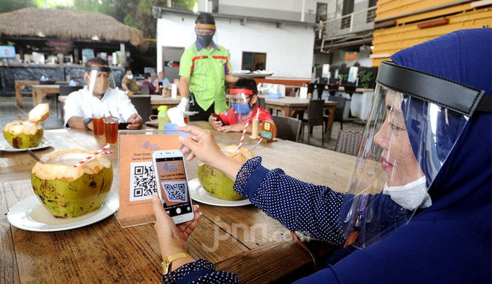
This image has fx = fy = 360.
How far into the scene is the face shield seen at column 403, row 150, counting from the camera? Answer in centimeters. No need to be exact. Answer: Approximately 61 cm.
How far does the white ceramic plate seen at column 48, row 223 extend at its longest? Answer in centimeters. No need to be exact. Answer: Approximately 22 cm.
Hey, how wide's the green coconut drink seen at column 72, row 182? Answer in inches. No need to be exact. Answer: Approximately 6 in.
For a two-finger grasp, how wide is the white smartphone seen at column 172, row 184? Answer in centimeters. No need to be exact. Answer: Approximately 6 cm.
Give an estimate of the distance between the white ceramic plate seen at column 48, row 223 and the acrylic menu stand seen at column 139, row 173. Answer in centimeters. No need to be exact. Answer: Approximately 20 cm.
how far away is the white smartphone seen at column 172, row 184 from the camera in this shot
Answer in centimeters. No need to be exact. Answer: Approximately 72 cm.
